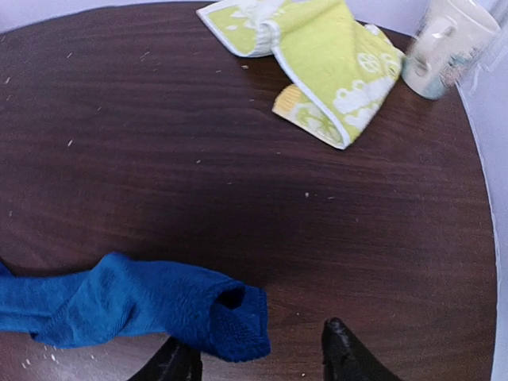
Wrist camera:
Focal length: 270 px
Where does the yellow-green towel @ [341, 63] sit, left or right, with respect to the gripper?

Right for the yellow-green towel @ [341, 63].

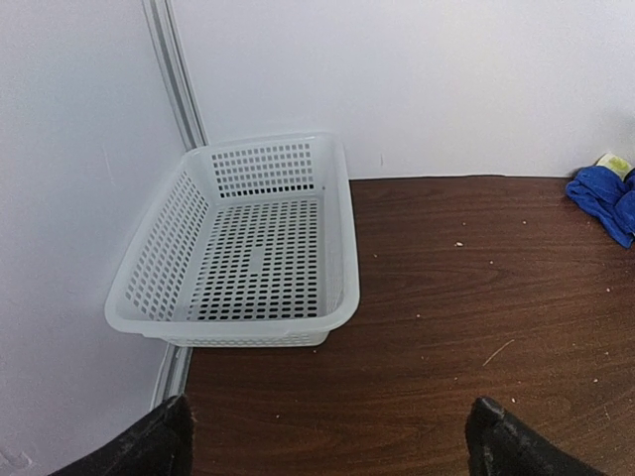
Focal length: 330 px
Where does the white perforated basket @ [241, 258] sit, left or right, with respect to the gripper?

Left for the white perforated basket @ [241, 258].

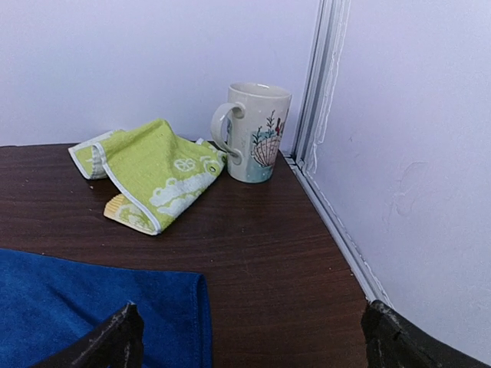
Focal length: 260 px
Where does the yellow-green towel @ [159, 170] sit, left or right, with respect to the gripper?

Left for the yellow-green towel @ [159, 170].

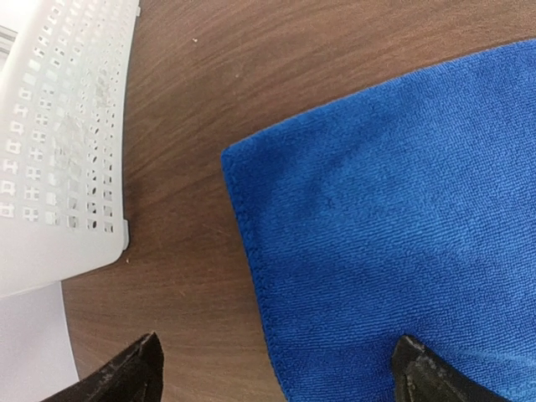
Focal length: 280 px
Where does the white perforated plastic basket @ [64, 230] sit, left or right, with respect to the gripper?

Left for the white perforated plastic basket @ [64, 230].

